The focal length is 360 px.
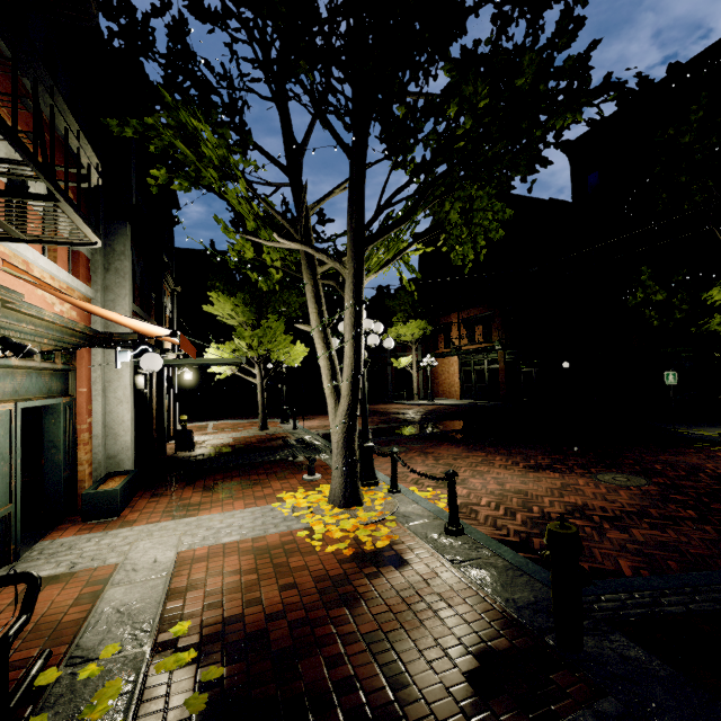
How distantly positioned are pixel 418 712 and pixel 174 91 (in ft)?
30.3

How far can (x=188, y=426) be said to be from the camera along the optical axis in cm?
1895

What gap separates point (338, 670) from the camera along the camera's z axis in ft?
9.29

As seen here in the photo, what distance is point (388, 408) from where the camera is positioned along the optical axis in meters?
25.9

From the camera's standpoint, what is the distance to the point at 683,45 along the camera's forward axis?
2968 inches

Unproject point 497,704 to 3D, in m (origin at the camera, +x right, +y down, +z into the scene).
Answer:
(0.95, 2.38, 2.50)

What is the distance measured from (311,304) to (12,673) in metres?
5.73

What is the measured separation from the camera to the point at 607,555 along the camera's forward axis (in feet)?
15.1

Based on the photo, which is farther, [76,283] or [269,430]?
[269,430]

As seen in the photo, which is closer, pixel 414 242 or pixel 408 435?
pixel 414 242

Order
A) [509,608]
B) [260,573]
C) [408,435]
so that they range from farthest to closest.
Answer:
[408,435], [260,573], [509,608]

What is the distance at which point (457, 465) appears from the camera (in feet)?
30.5

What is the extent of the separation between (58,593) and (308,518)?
3.11 metres

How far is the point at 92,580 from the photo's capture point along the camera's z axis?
4.30 metres

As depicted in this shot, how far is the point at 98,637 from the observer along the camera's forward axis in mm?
3291

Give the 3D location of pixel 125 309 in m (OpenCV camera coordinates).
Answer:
(-5.15, -1.12, 7.90)

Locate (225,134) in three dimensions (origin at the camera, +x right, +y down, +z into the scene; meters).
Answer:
(-2.34, -3.93, 6.27)

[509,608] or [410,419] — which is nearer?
[509,608]

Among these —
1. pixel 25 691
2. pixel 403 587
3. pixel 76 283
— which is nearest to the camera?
pixel 25 691

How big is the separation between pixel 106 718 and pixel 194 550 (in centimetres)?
256

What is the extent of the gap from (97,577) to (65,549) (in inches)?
48.3

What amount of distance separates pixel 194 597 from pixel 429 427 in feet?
42.6

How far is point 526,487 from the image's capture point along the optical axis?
7402 mm
